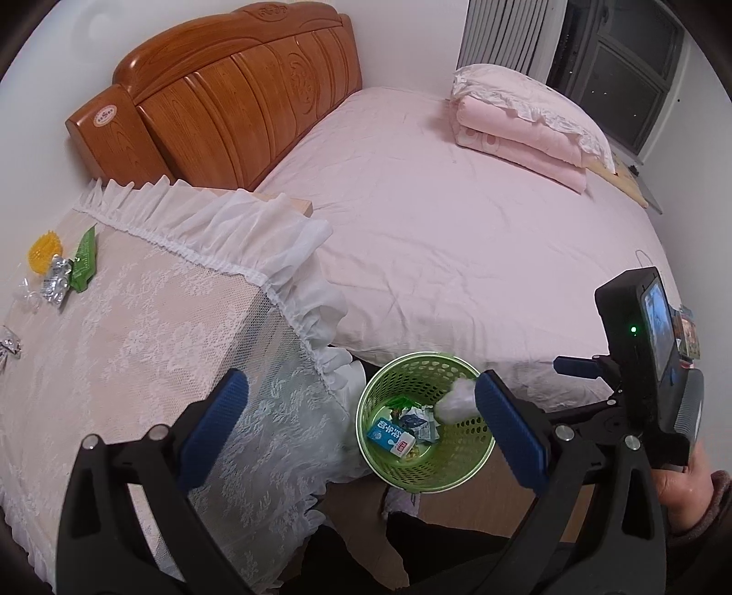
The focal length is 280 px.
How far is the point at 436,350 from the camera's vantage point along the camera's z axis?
57.2cm

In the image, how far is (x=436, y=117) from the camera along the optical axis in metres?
1.117

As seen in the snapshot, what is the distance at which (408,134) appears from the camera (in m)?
0.996

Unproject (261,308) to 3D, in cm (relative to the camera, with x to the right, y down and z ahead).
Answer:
(-9.0, 0.9, 24.4)

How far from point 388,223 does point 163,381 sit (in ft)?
2.098

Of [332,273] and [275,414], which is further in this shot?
[332,273]

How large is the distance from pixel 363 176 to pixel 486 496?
121.5 cm

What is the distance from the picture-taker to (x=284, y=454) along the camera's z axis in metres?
0.368

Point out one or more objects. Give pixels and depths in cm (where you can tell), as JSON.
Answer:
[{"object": "blue carton", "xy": [391, 437], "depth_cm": 61.2}, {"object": "yellow spiky ball", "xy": [44, 252]}, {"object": "green wrapper", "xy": [85, 261]}, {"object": "lace-covered nightstand", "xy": [151, 348]}, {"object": "foil pack", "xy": [57, 284]}]

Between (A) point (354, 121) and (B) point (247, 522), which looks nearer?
(B) point (247, 522)

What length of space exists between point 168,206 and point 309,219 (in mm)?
206

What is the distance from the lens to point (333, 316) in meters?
0.352

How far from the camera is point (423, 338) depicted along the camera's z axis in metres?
0.577

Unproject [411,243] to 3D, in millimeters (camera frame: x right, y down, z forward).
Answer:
(126, -138, 688)

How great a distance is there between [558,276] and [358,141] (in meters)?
0.823

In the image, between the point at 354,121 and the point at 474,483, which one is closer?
the point at 474,483

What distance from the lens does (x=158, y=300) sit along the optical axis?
23.3 cm

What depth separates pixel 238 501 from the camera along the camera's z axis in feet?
0.831
